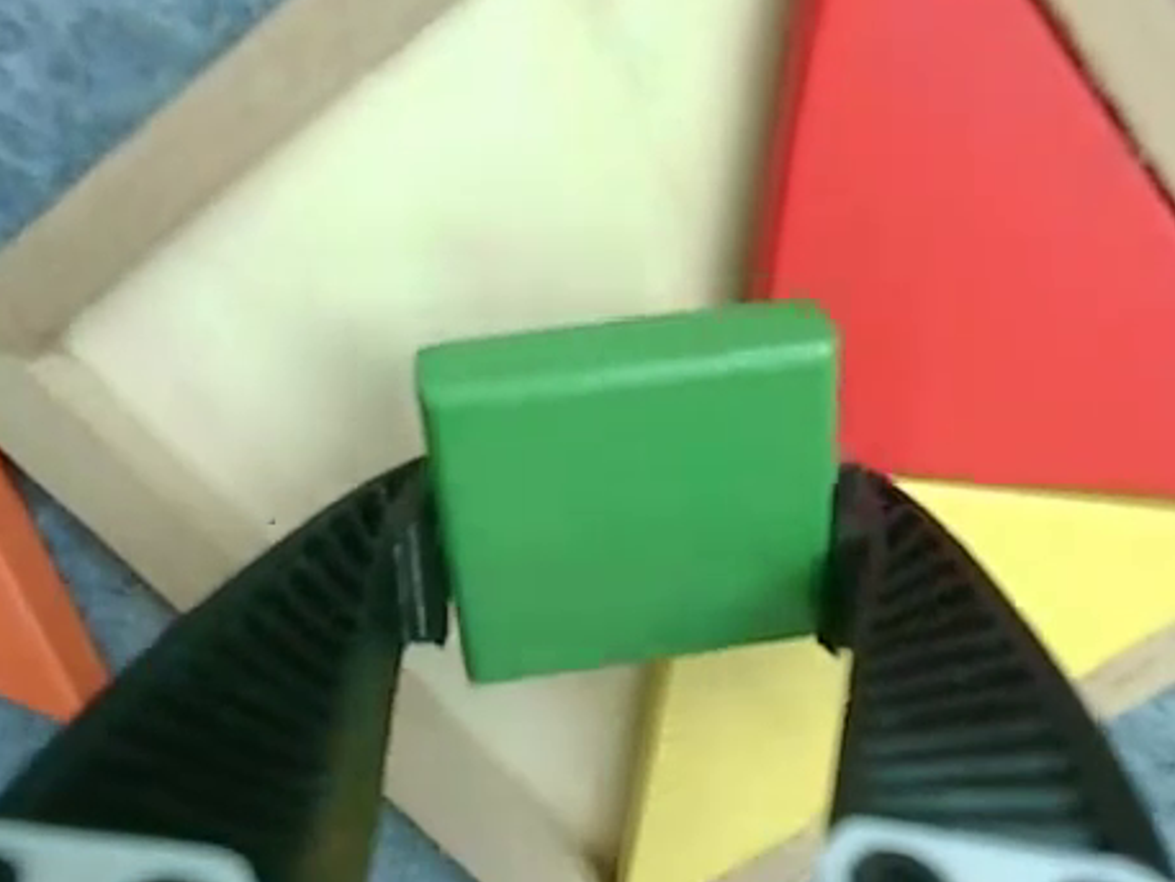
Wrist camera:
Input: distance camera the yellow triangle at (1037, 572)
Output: 125 mm.
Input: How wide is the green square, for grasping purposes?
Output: 41 mm.
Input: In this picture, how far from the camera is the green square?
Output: 100 mm.
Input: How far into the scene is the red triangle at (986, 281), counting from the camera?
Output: 113 mm.
